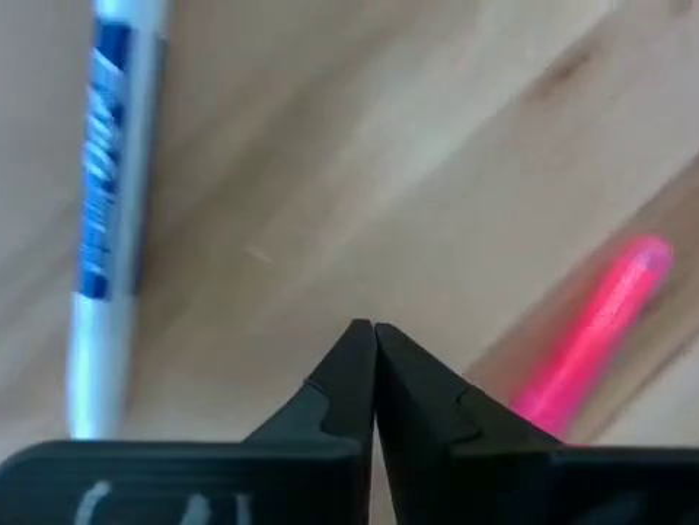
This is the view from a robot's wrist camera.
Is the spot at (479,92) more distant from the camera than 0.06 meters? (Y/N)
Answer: Y
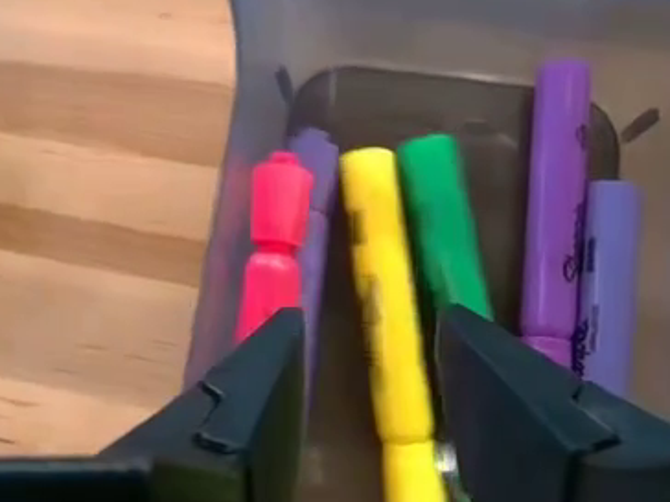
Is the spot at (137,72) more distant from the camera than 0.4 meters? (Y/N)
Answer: N
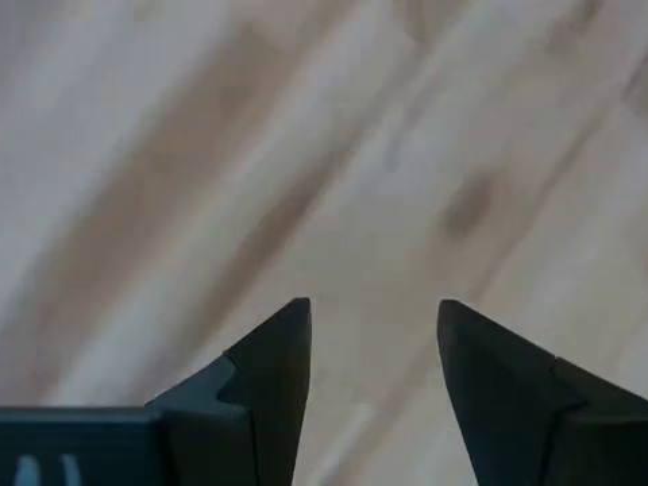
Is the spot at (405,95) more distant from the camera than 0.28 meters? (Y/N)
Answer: N
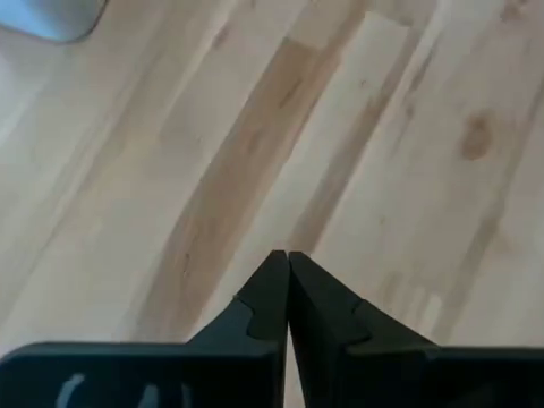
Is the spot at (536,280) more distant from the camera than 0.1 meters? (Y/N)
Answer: Y
